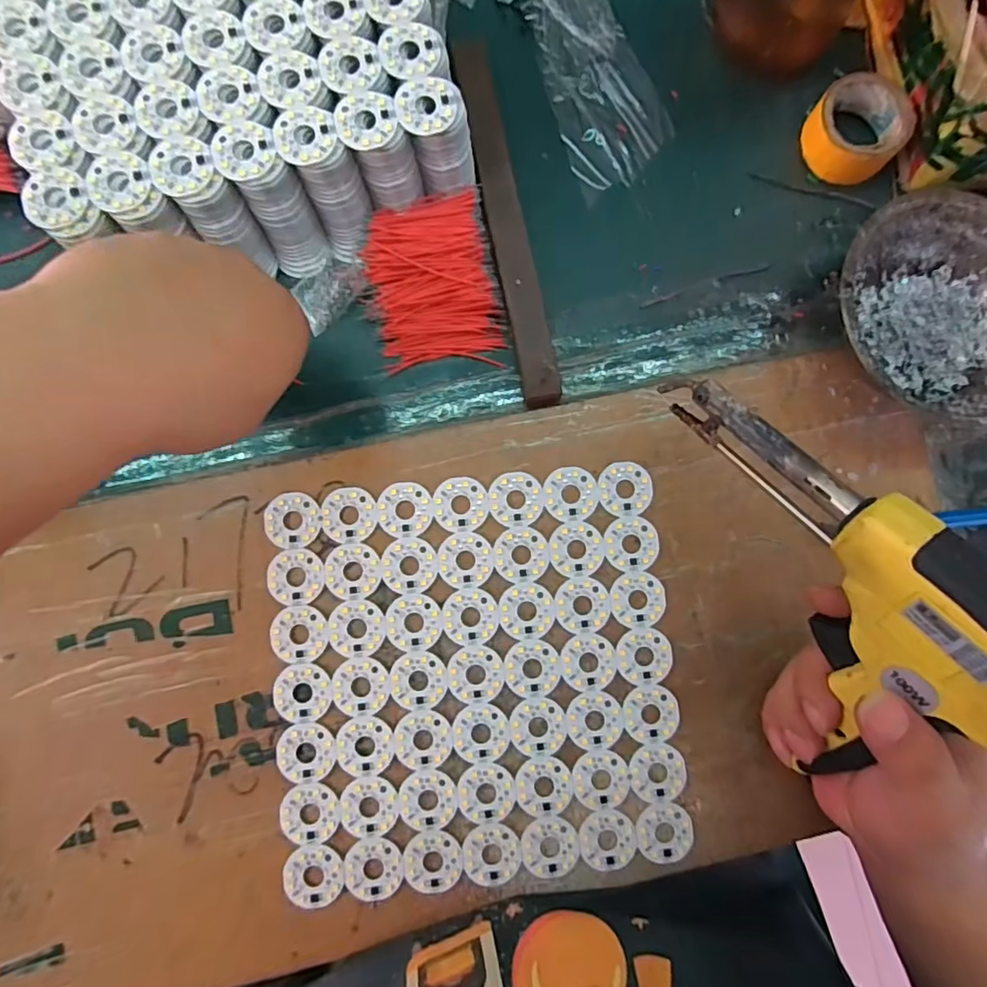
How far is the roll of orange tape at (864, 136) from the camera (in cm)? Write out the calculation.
Opposite edges: (897, 86), (811, 175)
Physical span ≈ 7.2 cm
Span in the image = √((897 − 811)² + (175 − 86)²) = 124 px
Focal length ≈ 560 px
Depth = focal length × physical span / span in the image = 560 × 7.2 / 124 = 32.5 cm
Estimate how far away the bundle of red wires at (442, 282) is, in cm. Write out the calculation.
Opposite edges: (429, 197), (463, 358)
Physical span ≈ 9.3 cm
Span in the image = √((463 − 429)² + (358 − 197)²) = 165 px
Depth = focal length × physical span / span in the image = 560 × 9.3 / 165 = 31.6 cm
